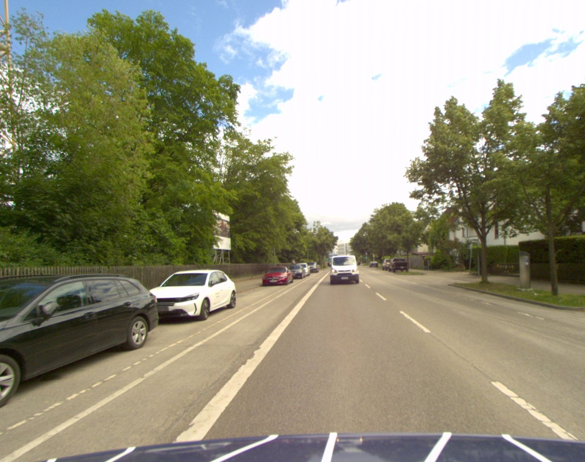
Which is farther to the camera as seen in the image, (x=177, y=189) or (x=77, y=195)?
(x=177, y=189)

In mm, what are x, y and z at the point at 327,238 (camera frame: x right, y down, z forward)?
(8251, 1706, 74918)

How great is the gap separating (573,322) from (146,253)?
17708 millimetres

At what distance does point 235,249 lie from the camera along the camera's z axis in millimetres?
33111

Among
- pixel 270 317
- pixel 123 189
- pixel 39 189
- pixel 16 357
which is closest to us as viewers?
pixel 16 357

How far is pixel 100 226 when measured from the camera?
13.8 m

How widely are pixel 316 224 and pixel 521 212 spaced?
196ft

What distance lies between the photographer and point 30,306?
4940 mm

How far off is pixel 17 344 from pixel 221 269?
20.3m

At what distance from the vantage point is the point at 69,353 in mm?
5090

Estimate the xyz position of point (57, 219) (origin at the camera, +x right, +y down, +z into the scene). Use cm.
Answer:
(-753, -30, 1220)

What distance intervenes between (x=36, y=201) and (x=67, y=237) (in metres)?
1.40

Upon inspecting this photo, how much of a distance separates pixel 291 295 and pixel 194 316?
26.6 ft

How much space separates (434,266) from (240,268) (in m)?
24.9

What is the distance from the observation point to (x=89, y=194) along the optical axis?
45.3ft

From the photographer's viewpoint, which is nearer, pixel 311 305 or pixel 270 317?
pixel 270 317

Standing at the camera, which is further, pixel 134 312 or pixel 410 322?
pixel 410 322

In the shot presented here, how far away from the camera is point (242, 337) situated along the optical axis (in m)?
7.75

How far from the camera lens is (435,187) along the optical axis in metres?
17.8

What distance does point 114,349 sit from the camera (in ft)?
20.0

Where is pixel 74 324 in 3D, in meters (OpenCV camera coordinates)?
(-3.16, 1.40, 5.30)

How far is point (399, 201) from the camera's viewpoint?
76428 mm

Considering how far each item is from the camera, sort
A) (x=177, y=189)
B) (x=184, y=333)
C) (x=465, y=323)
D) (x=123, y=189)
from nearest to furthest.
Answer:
1. (x=465, y=323)
2. (x=184, y=333)
3. (x=123, y=189)
4. (x=177, y=189)
